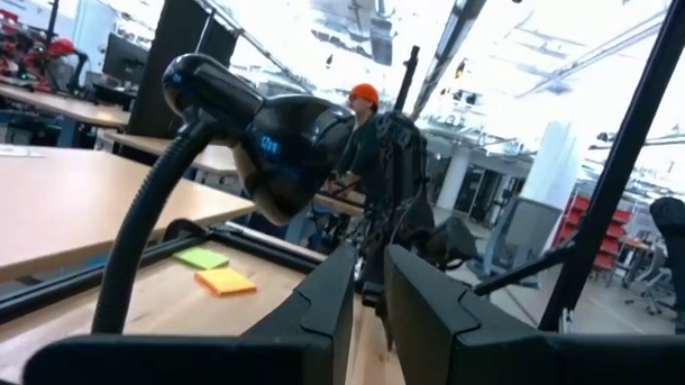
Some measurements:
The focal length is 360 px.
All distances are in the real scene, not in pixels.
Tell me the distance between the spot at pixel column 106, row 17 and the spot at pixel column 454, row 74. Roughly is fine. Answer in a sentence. Taking depth into account, the spot at pixel column 106, row 17 and the spot at pixel column 454, row 74 are 412 cm apart.
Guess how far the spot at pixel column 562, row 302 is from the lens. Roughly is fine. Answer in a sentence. The image puts the spot at pixel column 562, row 302 at a depth of 69 cm.
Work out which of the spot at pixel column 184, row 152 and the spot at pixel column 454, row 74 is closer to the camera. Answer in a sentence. Between the spot at pixel column 184, row 152 and the spot at pixel column 454, row 74, the lens is nearest to the spot at pixel column 184, row 152.
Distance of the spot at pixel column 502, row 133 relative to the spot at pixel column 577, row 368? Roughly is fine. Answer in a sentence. The direct distance between the spot at pixel column 577, row 368 and the spot at pixel column 502, row 133 works out to 529 cm.
